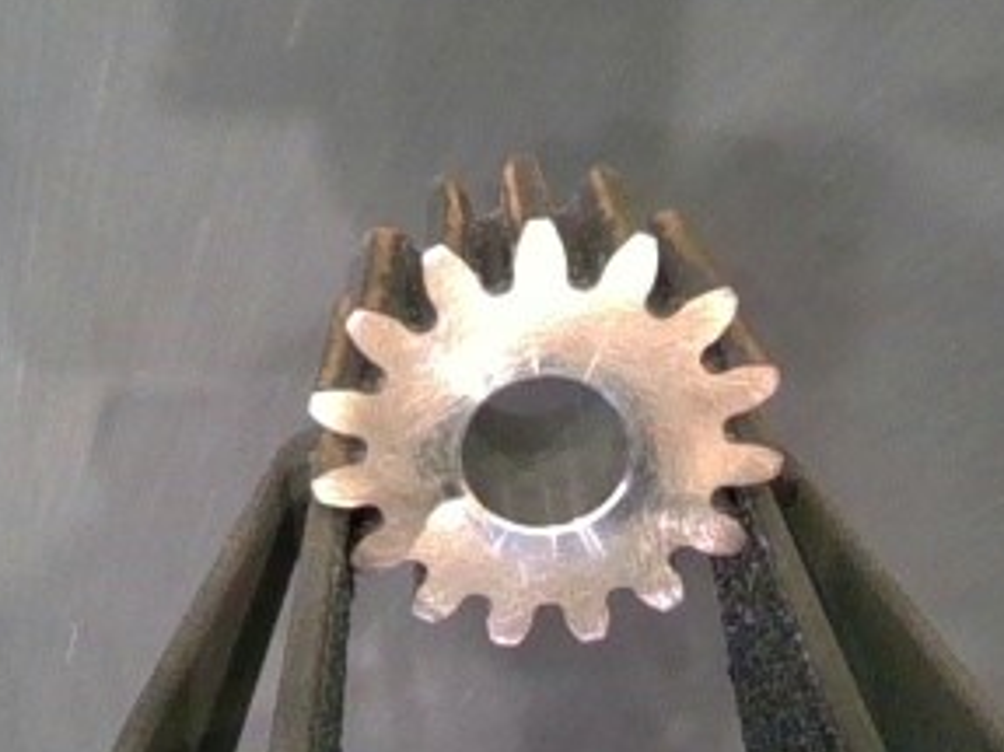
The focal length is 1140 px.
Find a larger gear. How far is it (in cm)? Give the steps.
Position in the image: (547, 330)
Endpoints: (337, 431), (725, 431)
Apparent size = 725 − 337 = 388 px
Actual size ≈ 3.4 cm
Depth = focal length × actual size / apparent size = 1140 × 3.4 / 388 = 10.0 cm
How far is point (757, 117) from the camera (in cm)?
13.8
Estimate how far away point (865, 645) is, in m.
0.093
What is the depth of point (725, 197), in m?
0.142
